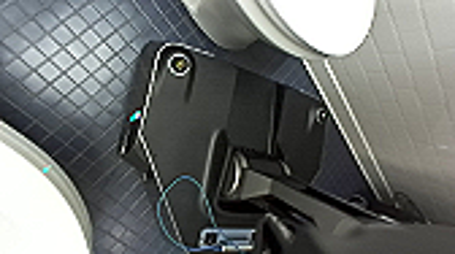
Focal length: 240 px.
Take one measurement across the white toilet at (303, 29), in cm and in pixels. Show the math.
Actual size ≈ 53.0 cm
Edge pixels: (201, 29), (366, 29)
Size in the image = 366 − 201 = 165 px
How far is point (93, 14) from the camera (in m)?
0.737
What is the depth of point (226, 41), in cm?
90.7
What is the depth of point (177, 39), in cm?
86.6
